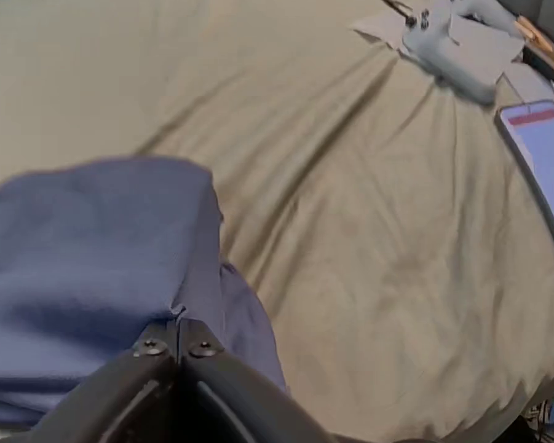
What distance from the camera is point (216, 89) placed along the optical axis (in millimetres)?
287

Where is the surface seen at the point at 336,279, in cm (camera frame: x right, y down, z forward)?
(3.3, 3.2, 19.3)

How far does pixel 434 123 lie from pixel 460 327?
16.2cm

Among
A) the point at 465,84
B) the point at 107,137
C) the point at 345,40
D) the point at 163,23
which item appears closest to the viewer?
the point at 107,137

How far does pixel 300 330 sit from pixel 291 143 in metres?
0.131

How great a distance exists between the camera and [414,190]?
228mm

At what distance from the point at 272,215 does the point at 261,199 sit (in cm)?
1.4

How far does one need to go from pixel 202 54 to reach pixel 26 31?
0.360 meters

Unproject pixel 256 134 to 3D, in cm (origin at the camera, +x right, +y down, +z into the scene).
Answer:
(-1.4, -6.4, 25.4)

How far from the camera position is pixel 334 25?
352 millimetres

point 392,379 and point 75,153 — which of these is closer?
point 392,379

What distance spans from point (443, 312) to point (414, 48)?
0.261 metres

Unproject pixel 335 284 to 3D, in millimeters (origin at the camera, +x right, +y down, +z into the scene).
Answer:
(33, 35, 192)

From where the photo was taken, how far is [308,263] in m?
0.199

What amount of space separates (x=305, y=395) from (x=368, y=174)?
14.4cm

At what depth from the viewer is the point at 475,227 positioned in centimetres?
21.2

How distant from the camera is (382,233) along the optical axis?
211 mm

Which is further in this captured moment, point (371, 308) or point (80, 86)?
point (80, 86)

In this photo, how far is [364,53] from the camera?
0.318m

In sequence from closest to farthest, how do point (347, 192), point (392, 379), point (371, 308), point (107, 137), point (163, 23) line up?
point (392, 379), point (371, 308), point (347, 192), point (107, 137), point (163, 23)

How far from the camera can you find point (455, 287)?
190mm

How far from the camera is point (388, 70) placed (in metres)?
0.303

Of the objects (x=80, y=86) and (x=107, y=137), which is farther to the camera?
(x=80, y=86)
